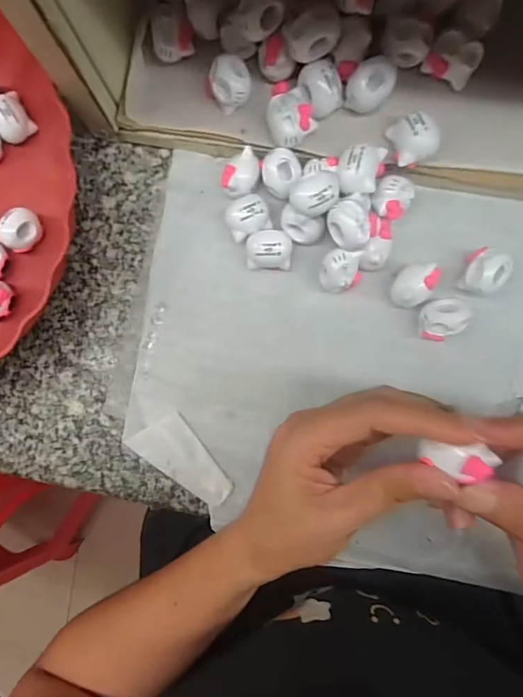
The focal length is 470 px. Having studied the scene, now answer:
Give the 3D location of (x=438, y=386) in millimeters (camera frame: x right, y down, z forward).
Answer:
(100, 24, 280)

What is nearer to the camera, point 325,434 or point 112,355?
point 325,434

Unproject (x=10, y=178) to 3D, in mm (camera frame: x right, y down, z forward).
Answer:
(-161, -107, 301)

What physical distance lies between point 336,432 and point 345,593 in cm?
14.6

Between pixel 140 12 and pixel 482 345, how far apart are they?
0.853ft

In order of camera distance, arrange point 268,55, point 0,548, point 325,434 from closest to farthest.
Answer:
point 325,434, point 268,55, point 0,548

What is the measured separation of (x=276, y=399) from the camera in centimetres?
28.1

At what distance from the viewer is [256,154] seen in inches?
11.05

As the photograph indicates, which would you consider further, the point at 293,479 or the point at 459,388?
the point at 459,388

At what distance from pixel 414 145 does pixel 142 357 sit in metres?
0.18

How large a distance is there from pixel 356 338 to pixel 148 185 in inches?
6.24

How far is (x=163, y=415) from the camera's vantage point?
28.3 cm

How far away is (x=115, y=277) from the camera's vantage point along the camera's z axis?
29.5 centimetres

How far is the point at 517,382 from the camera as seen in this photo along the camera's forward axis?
27.9 centimetres

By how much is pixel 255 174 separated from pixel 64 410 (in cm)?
18.5

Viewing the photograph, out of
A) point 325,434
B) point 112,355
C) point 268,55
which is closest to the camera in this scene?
point 325,434

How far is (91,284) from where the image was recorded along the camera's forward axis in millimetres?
296

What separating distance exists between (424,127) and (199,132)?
0.12 meters

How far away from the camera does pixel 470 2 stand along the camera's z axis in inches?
10.32

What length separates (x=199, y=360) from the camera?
0.946ft

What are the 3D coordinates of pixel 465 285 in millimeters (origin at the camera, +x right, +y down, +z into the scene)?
(110, -32, 275)

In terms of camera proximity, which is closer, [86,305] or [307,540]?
[307,540]

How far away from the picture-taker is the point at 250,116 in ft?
0.92
